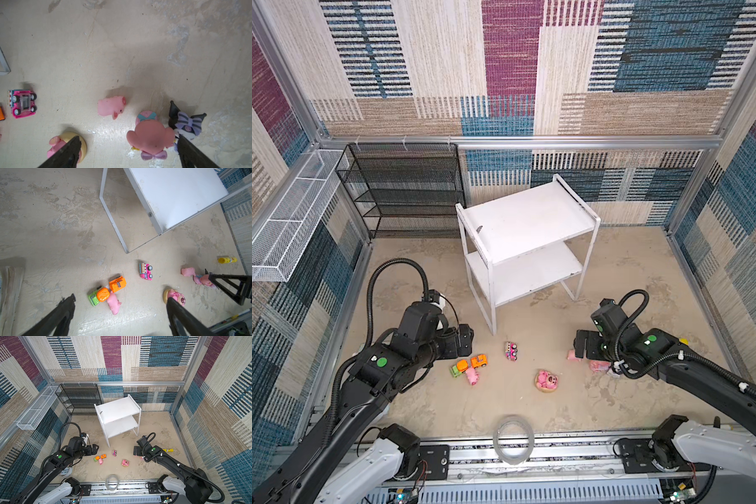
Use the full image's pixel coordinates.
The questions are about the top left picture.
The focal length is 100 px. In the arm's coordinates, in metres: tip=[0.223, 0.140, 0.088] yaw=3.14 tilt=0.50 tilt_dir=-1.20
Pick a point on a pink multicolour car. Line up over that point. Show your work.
Pink multicolour car: at (22, 103)
Where the gripper would land: (131, 131)
Offset right in the picture ≈ -0.212 m
Offset up in the picture ≈ 0.023 m
Picture right, in the arm's axes = (cos(yaw), sin(yaw)) = (cos(3.14), sin(3.14)) = (-1.000, 0.002)
Picture up, in the arm's axes = (-sin(yaw), cos(yaw)) = (-0.002, -1.000)
Move = offset right * picture right + offset up * picture up = -0.212 * (-1.000, 0.002) + 0.023 * (-0.002, -1.000) = (0.212, -0.023) m
New position = tip + move = (0.223, 0.140) + (0.212, -0.023) = (0.435, 0.117) m
Length of the move = sqrt(0.212^2 + (-0.023)^2) = 0.213 m
Already lined up (within 0.02 m)? 0.213 >= 0.02, so no
